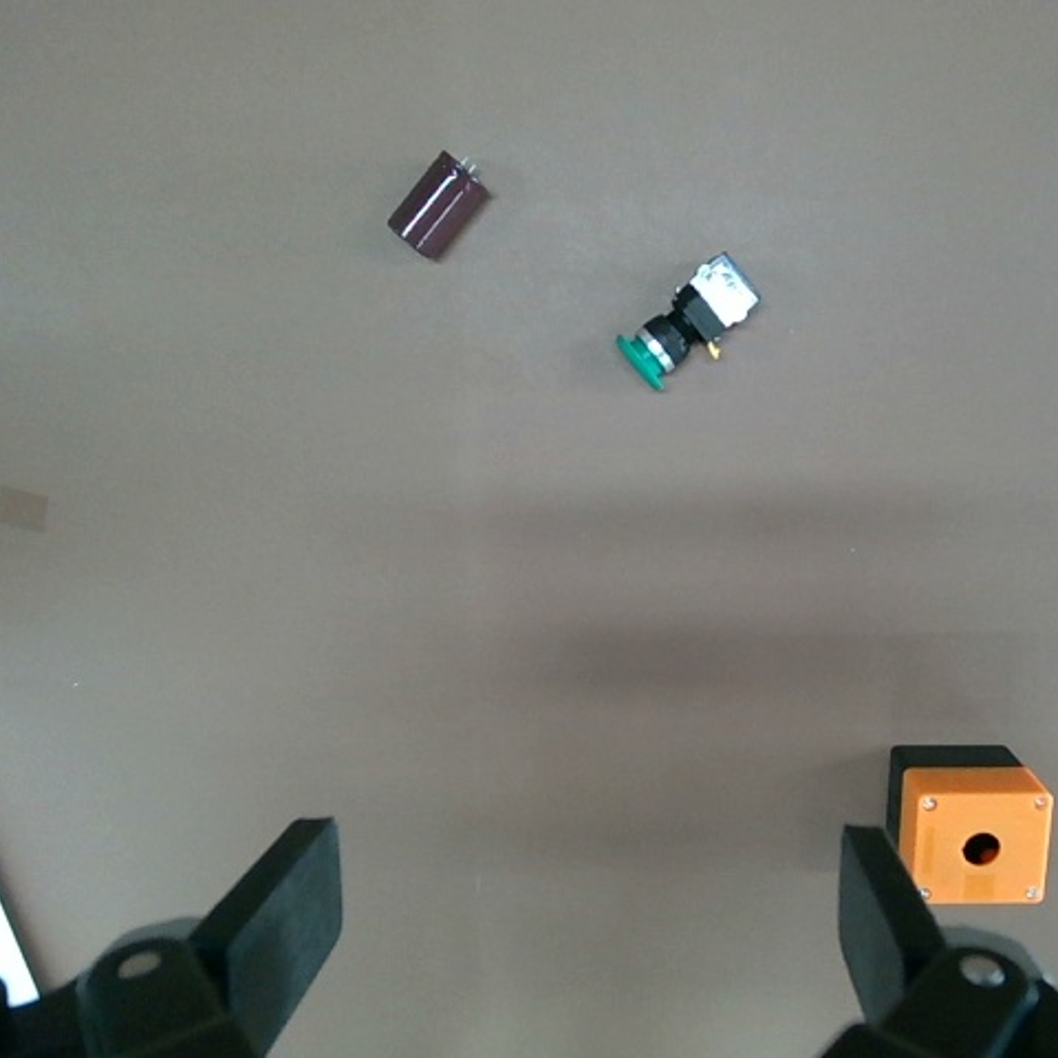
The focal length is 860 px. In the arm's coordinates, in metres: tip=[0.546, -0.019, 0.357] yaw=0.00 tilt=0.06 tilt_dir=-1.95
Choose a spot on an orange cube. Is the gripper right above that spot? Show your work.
Orange cube: at (970, 827)
Going straight down, the gripper lands at: (642, 530)
Gap right in the picture ≈ 0.190 m
Gap up in the picture ≈ -0.167 m
Picture right, in the arm's axes = (cos(yaw), sin(yaw)) = (cos(0.00), sin(0.00)) = (1.000, 0.000)
Picture up, in the arm's axes = (-sin(yaw), cos(yaw)) = (0.000, 1.000)
Move = gap right × picture right + gap up × picture up = 0.190 × (1.000, 0.000) + (-0.167) × (0.000, 1.000) = (0.190, -0.167) m
New position = tip + move = (0.546, -0.019) + (0.190, -0.167) = (0.736, -0.186) m
Length of the move = √(0.190² + (-0.167)²) = 0.253 m
Lined up (within 0.02 m)? 0.253 ≥ 0.02, so no
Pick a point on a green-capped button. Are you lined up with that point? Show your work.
Green-capped button: at (686, 322)
Going straight down, the gripper lands at: (642, 530)
Gap right in the picture ≈ 0.026 m
Gap up in the picture ≈ 0.121 m
Picture right, in the arm's axes = (cos(yaw), sin(yaw)) = (cos(0.00), sin(0.00)) = (1.000, 0.000)
Picture up, in the arm's axes = (-sin(yaw), cos(yaw)) = (0.000, 1.000)
Move = gap right × picture right + gap up × picture up = 0.026 × (1.000, 0.000) + 0.121 × (0.000, 1.000) = (0.026, 0.121) m
New position = tip + move = (0.546, -0.019) + (0.026, 0.121) = (0.572, 0.102) m
Length of the move = √(0.026² + 0.121²) = 0.124 m
Lined up (within 0.02 m)? 0.124 ≥ 0.02, so no
